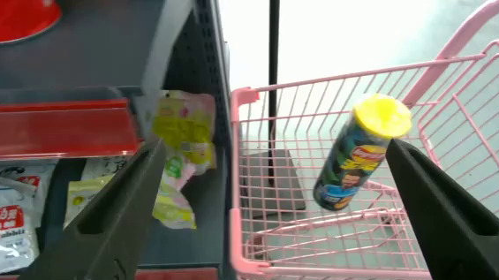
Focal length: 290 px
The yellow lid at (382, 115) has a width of 5.9 centimetres.
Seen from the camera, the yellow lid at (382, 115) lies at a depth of 31.4 centimetres.
